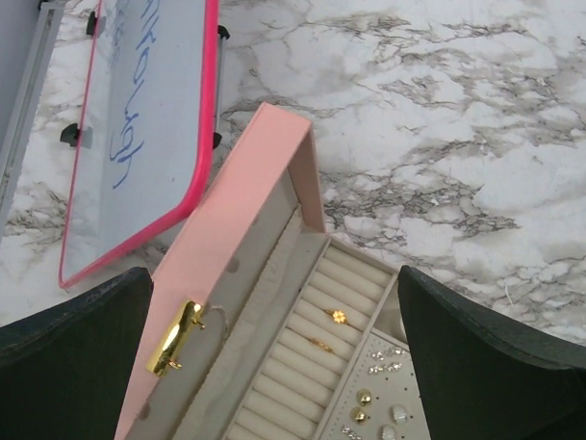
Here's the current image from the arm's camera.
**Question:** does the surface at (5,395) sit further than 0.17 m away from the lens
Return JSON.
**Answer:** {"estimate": false}

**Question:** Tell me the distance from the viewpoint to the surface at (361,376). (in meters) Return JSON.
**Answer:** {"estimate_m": 0.326}

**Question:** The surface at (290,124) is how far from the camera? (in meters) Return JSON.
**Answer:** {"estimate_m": 0.197}

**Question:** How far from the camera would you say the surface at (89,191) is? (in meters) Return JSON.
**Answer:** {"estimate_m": 0.356}

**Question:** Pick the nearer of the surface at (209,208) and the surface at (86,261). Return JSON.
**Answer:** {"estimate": "surface at (209,208)"}

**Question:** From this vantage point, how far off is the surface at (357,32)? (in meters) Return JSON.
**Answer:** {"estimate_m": 0.509}

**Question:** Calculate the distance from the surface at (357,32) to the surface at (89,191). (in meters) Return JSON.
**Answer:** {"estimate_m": 0.360}

